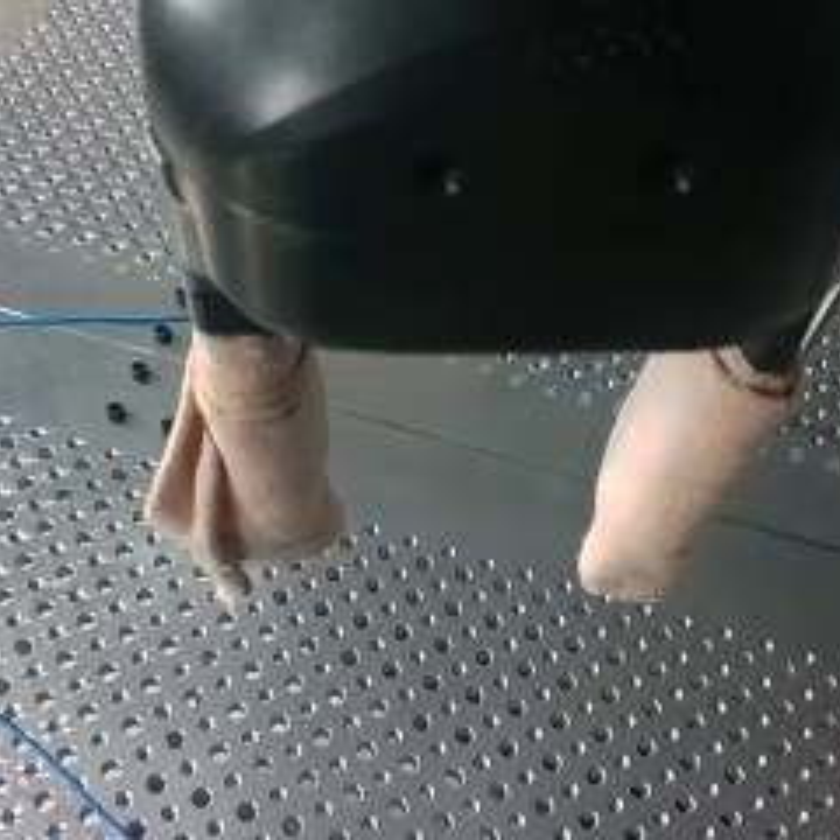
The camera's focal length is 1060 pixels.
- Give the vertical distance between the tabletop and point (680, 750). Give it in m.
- 0.000 m
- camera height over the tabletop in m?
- 0.451 m
